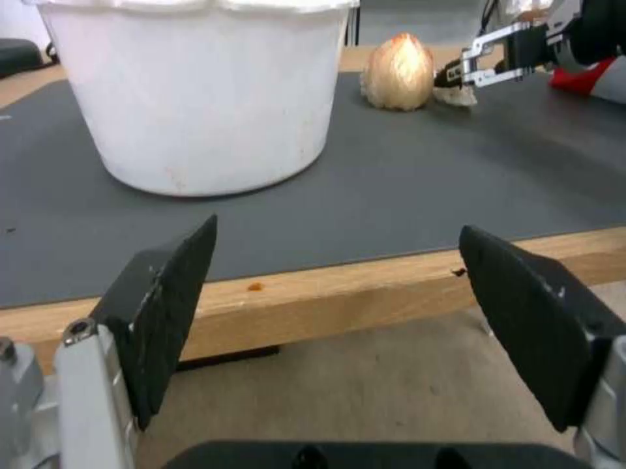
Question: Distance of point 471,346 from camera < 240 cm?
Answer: Yes

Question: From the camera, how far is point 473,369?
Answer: In camera coordinates, point 473,369 has a depth of 104.0 cm.

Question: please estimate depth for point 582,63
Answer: In camera coordinates, point 582,63 has a depth of 27.5 cm.

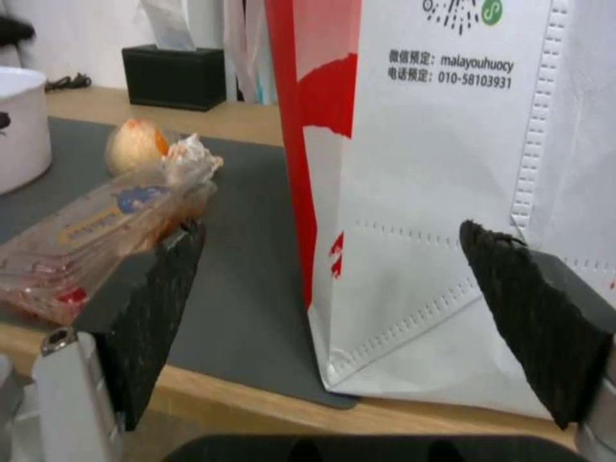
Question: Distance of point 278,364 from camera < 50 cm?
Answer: Yes

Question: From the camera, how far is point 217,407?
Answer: In camera coordinates, point 217,407 has a depth of 21.7 cm.

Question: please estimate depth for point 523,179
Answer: In camera coordinates, point 523,179 has a depth of 15.7 cm.

